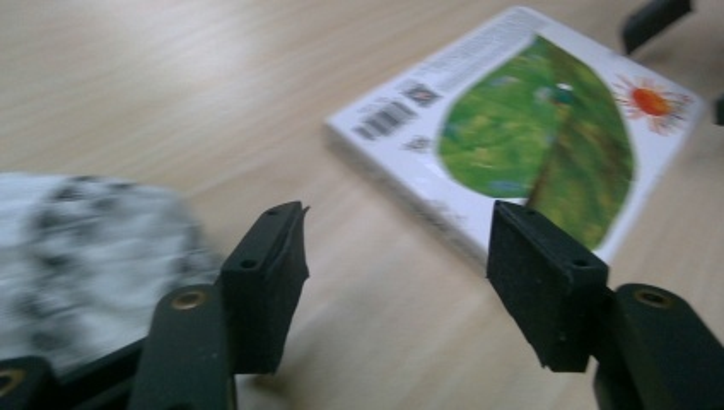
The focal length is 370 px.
Input: I'm checking: the patterned cloth at (81,257) further than 21 centimeters from the camera?
Output: No
Input: What's the range from the camera to point (480,48) in centimeters?
Output: About 21.5 centimeters
Input: Camera-to-point (304,171) range in centimeters?
Output: About 17.3 centimeters
